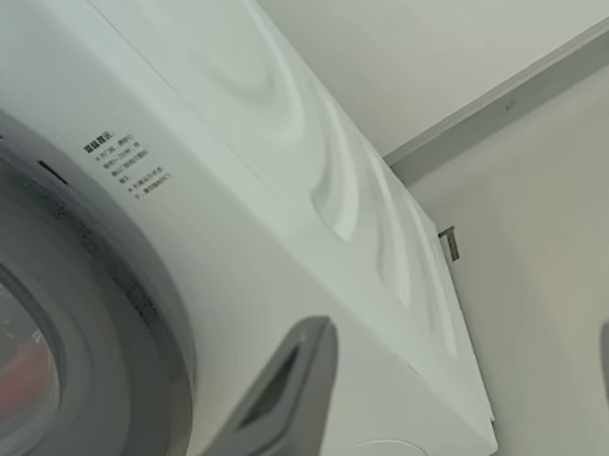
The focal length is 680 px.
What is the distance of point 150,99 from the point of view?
1.385ft

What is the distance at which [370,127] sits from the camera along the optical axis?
3.366ft

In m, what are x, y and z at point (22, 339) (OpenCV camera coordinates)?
(-0.216, 0.089, 0.569)

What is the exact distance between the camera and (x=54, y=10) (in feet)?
1.286

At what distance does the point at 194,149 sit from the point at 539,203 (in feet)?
1.839

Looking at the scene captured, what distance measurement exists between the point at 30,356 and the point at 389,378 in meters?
0.282

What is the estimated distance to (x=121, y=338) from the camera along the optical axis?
0.460 m

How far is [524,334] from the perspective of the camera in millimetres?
705

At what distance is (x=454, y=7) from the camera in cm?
93.1

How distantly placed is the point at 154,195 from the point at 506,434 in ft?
1.330

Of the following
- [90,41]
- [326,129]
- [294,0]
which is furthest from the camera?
[294,0]

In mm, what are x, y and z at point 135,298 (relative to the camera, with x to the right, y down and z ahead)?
(-102, 45, 442)

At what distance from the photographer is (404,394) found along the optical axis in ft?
1.781

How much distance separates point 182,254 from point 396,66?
1.990 feet

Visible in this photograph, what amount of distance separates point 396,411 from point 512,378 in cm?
18.4

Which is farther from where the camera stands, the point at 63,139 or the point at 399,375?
the point at 399,375

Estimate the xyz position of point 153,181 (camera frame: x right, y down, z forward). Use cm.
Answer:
(-9.0, -2.7, 43.9)

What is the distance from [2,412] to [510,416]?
452mm

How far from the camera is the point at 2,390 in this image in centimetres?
59.8

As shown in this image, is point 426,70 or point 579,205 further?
point 426,70

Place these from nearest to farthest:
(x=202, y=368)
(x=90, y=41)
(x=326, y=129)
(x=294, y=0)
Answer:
(x=90, y=41)
(x=202, y=368)
(x=326, y=129)
(x=294, y=0)

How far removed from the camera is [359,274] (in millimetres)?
548
